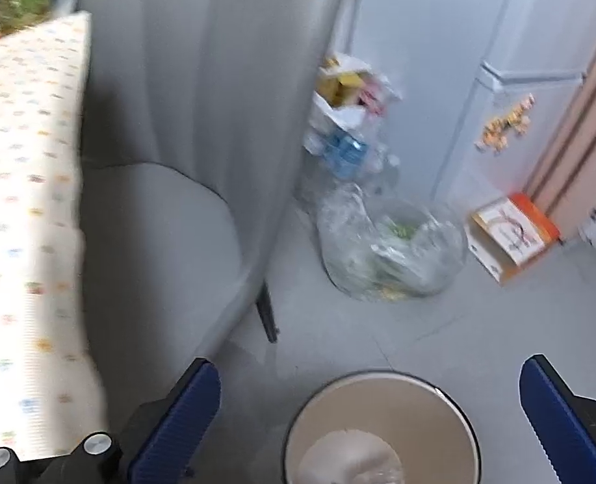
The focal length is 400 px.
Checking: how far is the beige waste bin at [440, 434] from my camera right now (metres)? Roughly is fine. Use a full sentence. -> The beige waste bin at [440, 434] has a depth from the camera of 0.49 m.
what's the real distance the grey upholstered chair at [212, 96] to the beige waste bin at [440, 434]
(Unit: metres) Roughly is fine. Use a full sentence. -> From the grey upholstered chair at [212, 96] to the beige waste bin at [440, 434] it is 0.58 m.
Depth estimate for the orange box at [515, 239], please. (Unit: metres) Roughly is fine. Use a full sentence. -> Looking through the camera, the orange box at [515, 239] is about 1.05 m away.
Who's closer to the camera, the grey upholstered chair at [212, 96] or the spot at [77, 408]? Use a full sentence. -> Weighing the grey upholstered chair at [212, 96] against the spot at [77, 408] for camera distance, the nearer is the spot at [77, 408].
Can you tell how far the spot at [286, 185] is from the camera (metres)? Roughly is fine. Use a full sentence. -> Measured from the camera, the spot at [286, 185] is 0.46 m away.
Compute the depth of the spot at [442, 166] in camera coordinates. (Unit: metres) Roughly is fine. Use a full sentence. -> The spot at [442, 166] is at a depth of 0.95 m.
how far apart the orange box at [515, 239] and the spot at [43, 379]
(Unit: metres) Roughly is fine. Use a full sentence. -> The actual distance between the orange box at [515, 239] and the spot at [43, 379] is close to 1.18 m.
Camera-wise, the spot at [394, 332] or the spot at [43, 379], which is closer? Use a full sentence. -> Of the spot at [394, 332] and the spot at [43, 379], the shallower in depth is the spot at [43, 379].
